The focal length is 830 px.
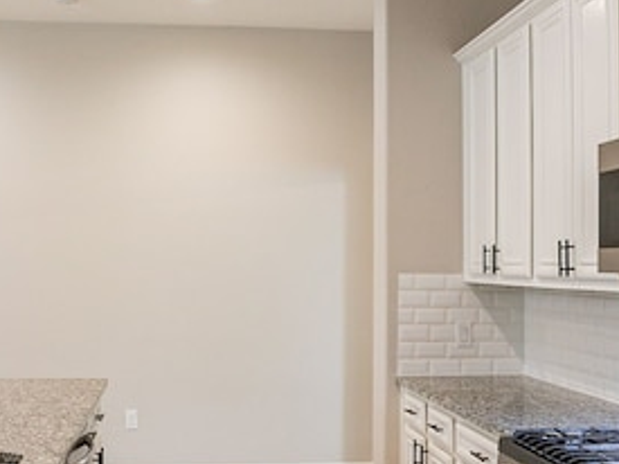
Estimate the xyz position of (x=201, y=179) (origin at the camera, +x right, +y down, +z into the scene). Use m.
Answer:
(-0.71, -0.34, 5.40)

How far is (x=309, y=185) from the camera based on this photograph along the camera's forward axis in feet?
18.0

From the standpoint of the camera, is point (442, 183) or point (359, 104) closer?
point (442, 183)

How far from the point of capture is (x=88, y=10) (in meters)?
5.08

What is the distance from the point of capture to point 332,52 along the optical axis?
18.2 ft

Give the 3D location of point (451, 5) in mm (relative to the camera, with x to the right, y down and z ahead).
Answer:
(656, -1046, 3951)

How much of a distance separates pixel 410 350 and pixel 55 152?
2798mm

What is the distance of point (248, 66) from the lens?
5.47m

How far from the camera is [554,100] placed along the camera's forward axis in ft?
9.85

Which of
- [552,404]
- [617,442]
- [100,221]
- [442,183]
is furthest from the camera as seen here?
[100,221]

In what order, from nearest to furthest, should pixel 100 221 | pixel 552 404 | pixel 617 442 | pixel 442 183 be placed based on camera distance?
pixel 617 442 < pixel 552 404 < pixel 442 183 < pixel 100 221

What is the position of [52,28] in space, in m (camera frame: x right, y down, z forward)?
(-1.64, -1.30, 5.33)

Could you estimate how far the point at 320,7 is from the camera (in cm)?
506

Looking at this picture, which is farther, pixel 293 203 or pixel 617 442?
pixel 293 203

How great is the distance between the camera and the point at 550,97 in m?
3.04

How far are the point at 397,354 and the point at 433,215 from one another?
66 centimetres

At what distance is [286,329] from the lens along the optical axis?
543cm

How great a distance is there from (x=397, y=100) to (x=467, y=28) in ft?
1.62

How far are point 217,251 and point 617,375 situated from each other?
2938mm

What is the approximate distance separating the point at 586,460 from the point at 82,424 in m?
1.51

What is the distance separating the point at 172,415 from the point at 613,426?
335cm

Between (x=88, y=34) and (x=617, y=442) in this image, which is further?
(x=88, y=34)

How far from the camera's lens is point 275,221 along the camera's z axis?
17.9 ft
